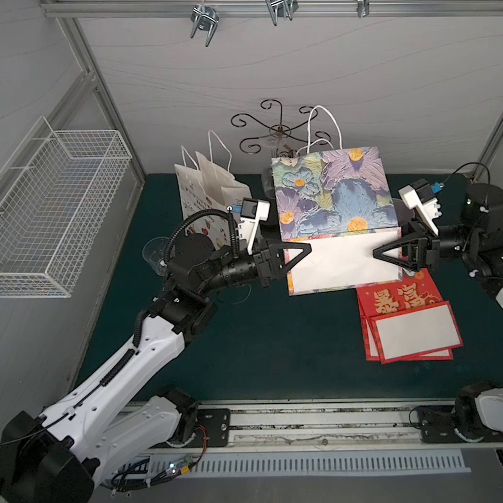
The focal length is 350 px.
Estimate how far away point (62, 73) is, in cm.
86.2
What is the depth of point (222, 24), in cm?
87.7
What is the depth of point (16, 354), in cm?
70.0
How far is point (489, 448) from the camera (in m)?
0.732
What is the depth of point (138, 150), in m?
1.173
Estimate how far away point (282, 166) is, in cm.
65.9
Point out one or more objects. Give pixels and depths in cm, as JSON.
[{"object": "red RICH paper bag", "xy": [369, 330], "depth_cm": 87.3}, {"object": "slotted cable duct", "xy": [161, 464], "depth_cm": 71.2}, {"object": "aluminium top rail", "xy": [305, 6], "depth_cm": 80.2}]
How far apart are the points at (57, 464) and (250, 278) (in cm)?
31.9
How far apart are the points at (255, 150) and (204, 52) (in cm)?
33.5
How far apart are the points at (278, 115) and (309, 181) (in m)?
0.352
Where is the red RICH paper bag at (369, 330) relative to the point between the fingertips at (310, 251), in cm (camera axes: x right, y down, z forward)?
15.5, 22.6, 24.6
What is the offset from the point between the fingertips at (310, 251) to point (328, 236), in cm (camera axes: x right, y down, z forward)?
3.1, -2.8, -0.3
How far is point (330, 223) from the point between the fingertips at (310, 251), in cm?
6.1
